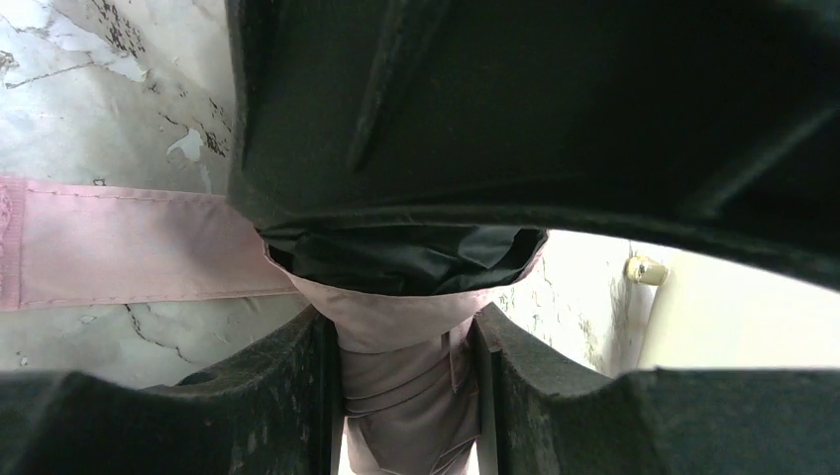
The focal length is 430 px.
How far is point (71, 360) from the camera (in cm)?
10.1
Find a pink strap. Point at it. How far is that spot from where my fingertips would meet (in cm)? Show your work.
Where the fingertips would meet: pixel (407, 294), depth ≈ 14.9 cm
Pink strap: pixel (106, 244), depth ≈ 10.4 cm
Forward = object depth - fingertip depth = 10.4 - 14.9 = -4.5 cm
Right of the fingertips ≈ -7.2 cm
Down from the fingertips ≈ -1.8 cm
Total distance = √(forward² + right² + down²) = √((-4.5)² + (-7.2)² + (-1.8)²) = 8.7 cm
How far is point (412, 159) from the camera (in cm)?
6.3
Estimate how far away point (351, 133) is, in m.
0.066
